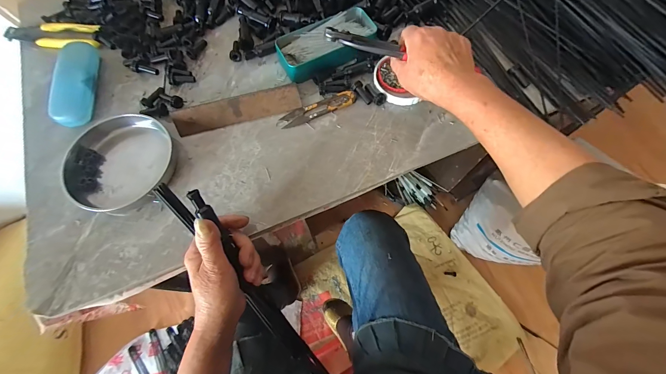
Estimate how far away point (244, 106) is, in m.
0.41
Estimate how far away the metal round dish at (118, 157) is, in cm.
39.5
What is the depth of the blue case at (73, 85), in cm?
44.4
